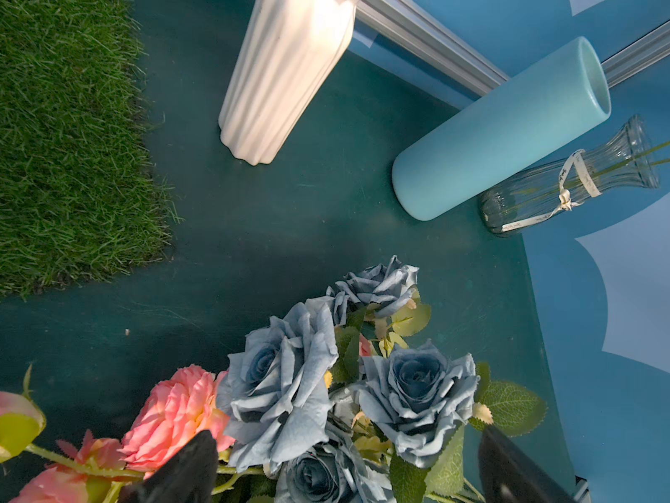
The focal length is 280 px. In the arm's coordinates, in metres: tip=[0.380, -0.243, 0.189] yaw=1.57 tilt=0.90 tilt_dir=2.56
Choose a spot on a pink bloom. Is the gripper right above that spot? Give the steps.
Pink bloom: at (181, 411)
Where the gripper would land: (275, 402)
Gap right in the picture ≈ -0.038 m
Gap up in the picture ≈ -0.007 m
Picture right, in the arm's axes = (cos(yaw), sin(yaw)) = (cos(1.57), sin(1.57)) = (0.001, 1.000)
Picture up, in the arm's axes = (-sin(yaw), cos(yaw)) = (-1.000, 0.001)
Move = gap right * picture right + gap up * picture up = -0.038 * (0.001, 1.000) + (-0.007) * (-1.000, 0.001) = (0.007, -0.038) m
New position = tip + move = (0.380, -0.243) + (0.007, -0.038) = (0.387, -0.281) m
Length of the move = sqrt(0.007^2 + (-0.038)^2) = 0.039 m
Lined up (within 0.02 m)? 0.039 >= 0.02, so no
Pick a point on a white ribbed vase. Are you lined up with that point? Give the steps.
White ribbed vase: at (298, 37)
Where the gripper would land: (275, 402)
Gap right in the picture ≈ -0.013 m, ignoring height (the point only appears right of the landing spot because of the viewpoint)
Gap up in the picture ≈ 0.180 m
Picture right, in the arm's axes = (cos(yaw), sin(yaw)) = (cos(1.57), sin(1.57)) = (0.001, 1.000)
Picture up, in the arm's axes = (-sin(yaw), cos(yaw)) = (-1.000, 0.001)
Move = gap right * picture right + gap up * picture up = -0.013 * (0.001, 1.000) + 0.180 * (-1.000, 0.001) = (-0.180, -0.013) m
New position = tip + move = (0.380, -0.243) + (-0.180, -0.013) = (0.200, -0.256) m
Length of the move = sqrt((-0.180)^2 + (-0.013)^2) = 0.180 m
Lined up (within 0.02 m)? 0.180 >= 0.02, so no
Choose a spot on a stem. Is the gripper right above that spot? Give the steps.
Stem: at (52, 456)
Where the gripper would land: (275, 402)
Gap right in the picture ≈ -0.094 m
Gap up in the picture ≈ -0.026 m
Picture right, in the arm's axes = (cos(yaw), sin(yaw)) = (cos(1.57), sin(1.57)) = (0.001, 1.000)
Picture up, in the arm's axes = (-sin(yaw), cos(yaw)) = (-1.000, 0.001)
Move = gap right * picture right + gap up * picture up = -0.094 * (0.001, 1.000) + (-0.026) * (-1.000, 0.001) = (0.026, -0.094) m
New position = tip + move = (0.380, -0.243) + (0.026, -0.094) = (0.406, -0.337) m
Length of the move = sqrt(0.026^2 + (-0.094)^2) = 0.098 m
Lined up (within 0.02 m)? 0.098 >= 0.02, so no
